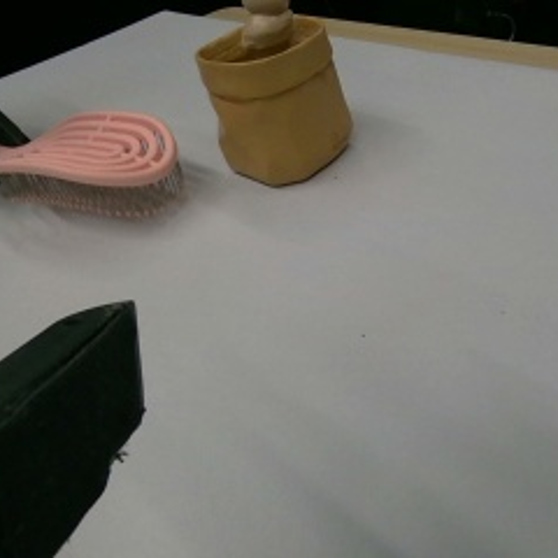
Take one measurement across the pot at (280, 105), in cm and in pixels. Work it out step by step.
Actual size ≈ 7.5 cm
Opposite edges: (219, 119), (340, 86)
Apparent size = √((340 - 219)² + (119 - 86)²) = 125 px
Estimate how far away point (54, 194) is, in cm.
33.2
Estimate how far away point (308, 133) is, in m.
0.295
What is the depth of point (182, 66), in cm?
49.4
